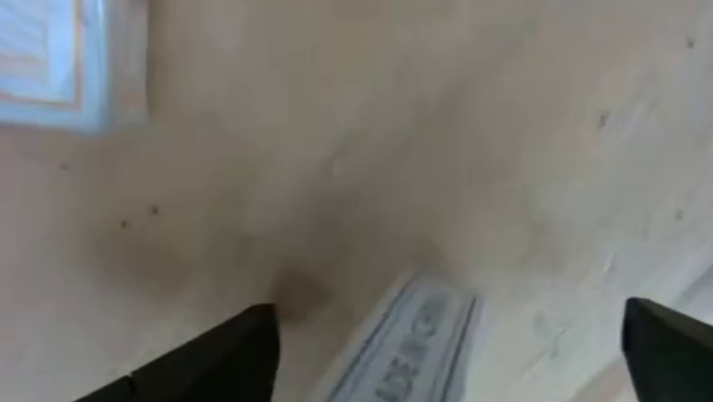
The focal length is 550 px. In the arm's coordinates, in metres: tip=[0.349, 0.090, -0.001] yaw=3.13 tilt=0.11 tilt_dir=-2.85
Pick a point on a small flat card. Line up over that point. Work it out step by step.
Small flat card: pixel (389, 394)
Where the gripper would land: (462, 333)
Gap right in the picture: about -0.016 m
Gap up in the picture: about 0.005 m, after correcting for the viewing angle (in raw pixels, the point is below the landing spot)
Picture right, in the arm's axes = (cos(yaw), sin(yaw)) = (cos(3.13), sin(3.13)) = (-1.000, 0.012)
Picture up, in the arm's axes = (-sin(yaw), cos(yaw)) = (-0.012, -1.000)
Move = gap right * picture right + gap up * picture up = -0.016 * (-1.000, 0.012) + 0.005 * (-0.012, -1.000) = (0.016, -0.005) m
Goal = tip + move = (0.349, 0.090) + (0.016, -0.005) = (0.365, 0.085) m
Distance to move = sqrt(0.016^2 + (-0.005)^2) = 0.017 m
Lined up before moving (within 0.02 m)? 0.017 < 0.02, so yes
